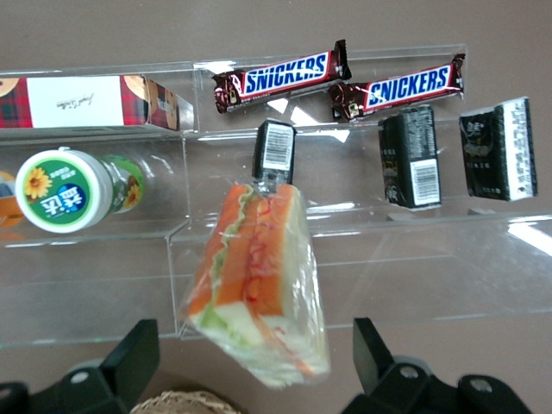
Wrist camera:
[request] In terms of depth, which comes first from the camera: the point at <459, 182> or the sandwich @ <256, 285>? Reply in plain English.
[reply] The sandwich @ <256, 285>.
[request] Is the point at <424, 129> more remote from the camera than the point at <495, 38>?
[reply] no
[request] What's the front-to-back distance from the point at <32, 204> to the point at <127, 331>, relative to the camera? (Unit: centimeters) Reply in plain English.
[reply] Roughly 3.5 centimetres.
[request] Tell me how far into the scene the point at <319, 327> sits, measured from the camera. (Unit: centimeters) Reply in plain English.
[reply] It's about 19.6 centimetres away.
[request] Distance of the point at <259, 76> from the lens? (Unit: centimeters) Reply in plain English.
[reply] It's roughly 32.7 centimetres from the lens.
